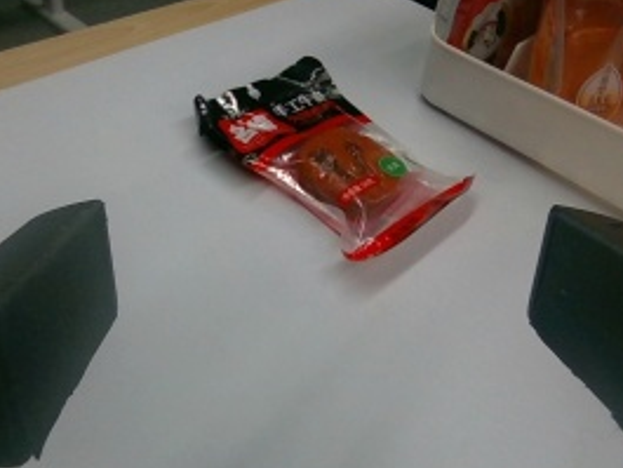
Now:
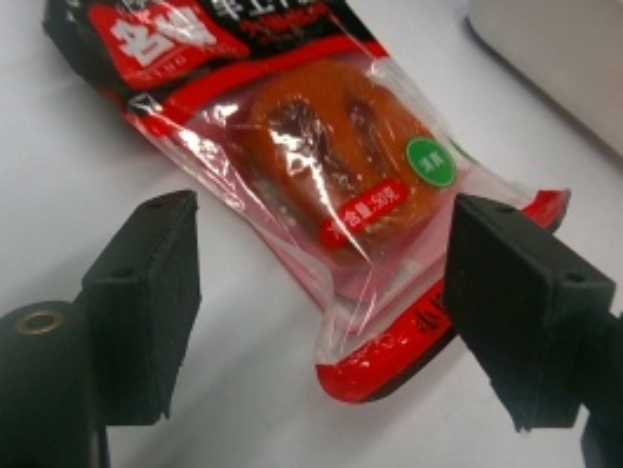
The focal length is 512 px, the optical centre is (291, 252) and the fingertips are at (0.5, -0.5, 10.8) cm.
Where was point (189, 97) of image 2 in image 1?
[270, 153]
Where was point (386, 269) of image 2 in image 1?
[375, 219]
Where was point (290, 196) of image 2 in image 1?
[321, 188]
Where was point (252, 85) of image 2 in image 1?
[299, 144]
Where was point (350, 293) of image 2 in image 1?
[355, 224]
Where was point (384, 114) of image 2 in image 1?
[366, 148]
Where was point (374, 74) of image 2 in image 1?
[361, 130]
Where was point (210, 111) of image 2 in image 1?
[280, 157]
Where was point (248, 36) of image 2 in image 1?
[293, 122]
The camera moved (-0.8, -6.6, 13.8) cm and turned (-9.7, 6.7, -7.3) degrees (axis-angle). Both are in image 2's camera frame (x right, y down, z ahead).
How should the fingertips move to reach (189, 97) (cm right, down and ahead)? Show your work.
Match in image 1: (270, 153)
Lens distortion: small
Corrected for the turn = (270, 153) rotated by (9.7, -6.7, 7.3) degrees = (226, 52)
Parallax in y = 52 - 97 = -45 px
Pixels from centre = 52 - 252 = -200 px
Depth = (focal length * move down - pixels from centre * move ahead) / parallax = (512 * (-6.6) - (-200) * 13.8) / (-45) = (-3379.2 - (-2760)) / (-45) = -619.2 / (-45) = 13.8 cm
Right of the camera = (x - centre x) * depth / focal length = (189 - 291) * 13.8 / 512 = -2.7 cm
Down from the camera = (y - centre y) * depth / focal length = (97 - 252) * 13.8 / 512 = -4.2 cm
Offset = (right, down, depth) - fingertips = (-2.7, -4.2, 13.8) - (0.5, -0.5, 10.8) = (-3.2, -3.7, 3.0) cm
Is that point where the fingertips would close? no
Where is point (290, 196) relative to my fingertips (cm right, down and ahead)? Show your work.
Match in image 1: (321, 188)
Lens distortion: small
Corrected for the turn = (321, 188) rotated by (9.7, -6.7, 7.3) degrees = (275, 98)
Parallax in y = 98 - 196 = -98 px
Pixels from centre = 98 - 252 = -154 px
Depth = (focal length * move down - pixels from centre * move ahead) / parallax = (512 * (-6.6) - (-154) * 13.8) / (-98) = (-3379.2 - (-2125.2)) / (-98) = -1254 / (-98) = 12.8 cm
Right of the camera = (x - centre x) * depth / focal length = (290 - 291) * 12.8 / 512 = 0.0 cm
Down from the camera = (y - centre y) * depth / focal length = (196 - 252) * 12.8 / 512 = -1.4 cm
Offset = (right, down, depth) - fingertips = (0.0, -1.4, 12.8) - (0.5, -0.5, 10.8) = (-0.5, -0.9, 2.0) cm
Is that point where the fingertips would close? no
